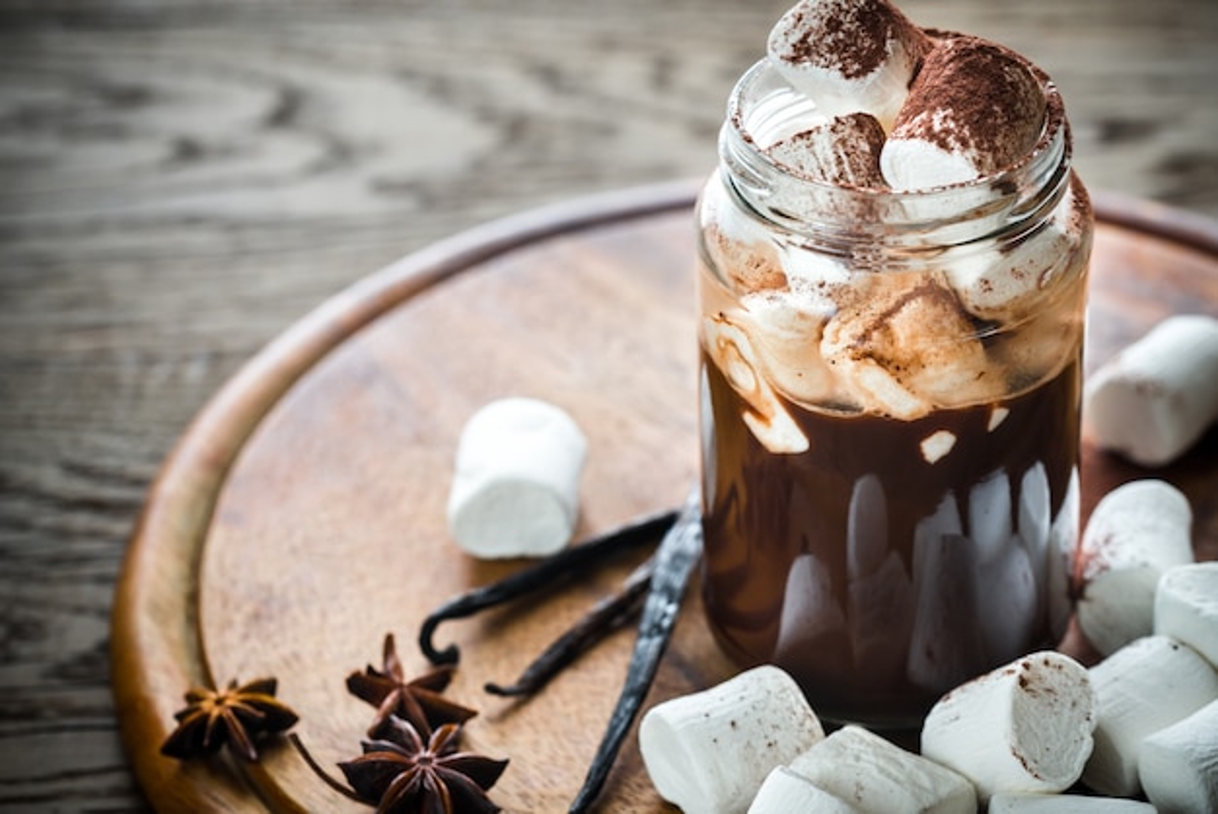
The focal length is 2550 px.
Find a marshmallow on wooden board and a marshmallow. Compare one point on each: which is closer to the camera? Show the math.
Marshmallow on wooden board: pixel (1129, 559), depth ≈ 52.9 cm
Marshmallow: pixel (907, 347), depth ≈ 47.0 cm
Comparison: 47.0 < 52.9
Closer: marshmallow
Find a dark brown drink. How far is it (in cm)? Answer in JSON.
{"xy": [886, 544], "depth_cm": 50.0}
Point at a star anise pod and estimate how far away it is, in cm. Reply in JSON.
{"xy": [228, 719], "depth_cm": 52.0}
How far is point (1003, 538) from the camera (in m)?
0.506
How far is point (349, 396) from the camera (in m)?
0.619
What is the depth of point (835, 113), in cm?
48.9
